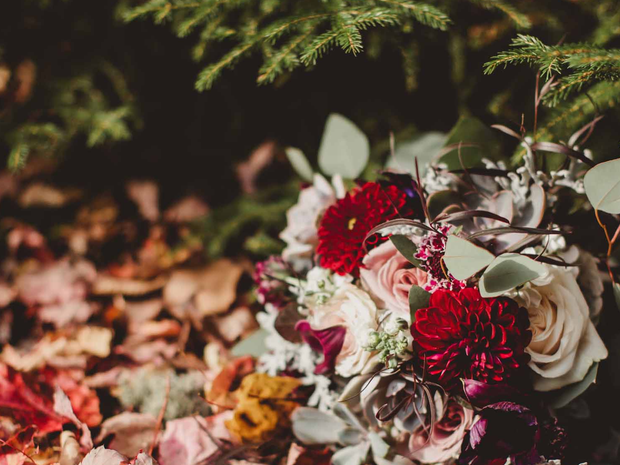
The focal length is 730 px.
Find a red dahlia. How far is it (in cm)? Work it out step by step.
Location: (470, 337)
Edge pixels: (412, 334), (531, 339)
Size in the image = √((531 - 412)² + (339 - 334)²) = 119 px
True size ≈ 7.5 cm
Distance from the camera = focal length · true size / size in the image = 730 · 7.5 / 119 = 46.0 cm
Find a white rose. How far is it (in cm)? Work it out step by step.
Location: (559, 329)
Edge pixels: (550, 265), (566, 384)
Size in the image = √((566 - 550)² + (384 - 265)²) = 120 px
True size ≈ 7.9 cm
Distance from the camera = focal length · true size / size in the image = 730 · 7.9 / 120 = 48.1 cm
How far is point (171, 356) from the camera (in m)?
0.69
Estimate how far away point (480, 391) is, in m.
0.46
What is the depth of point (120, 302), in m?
0.74
